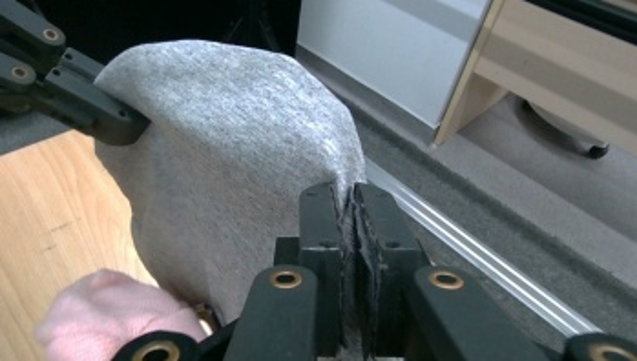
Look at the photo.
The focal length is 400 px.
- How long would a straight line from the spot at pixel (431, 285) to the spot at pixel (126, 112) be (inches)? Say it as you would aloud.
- Six inches.
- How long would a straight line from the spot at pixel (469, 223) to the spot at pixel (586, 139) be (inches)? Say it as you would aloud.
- Twenty-seven inches.
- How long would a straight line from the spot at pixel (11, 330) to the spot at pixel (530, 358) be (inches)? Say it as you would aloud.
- Seventeen inches.
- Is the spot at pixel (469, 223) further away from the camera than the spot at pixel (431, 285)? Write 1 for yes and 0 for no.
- 1
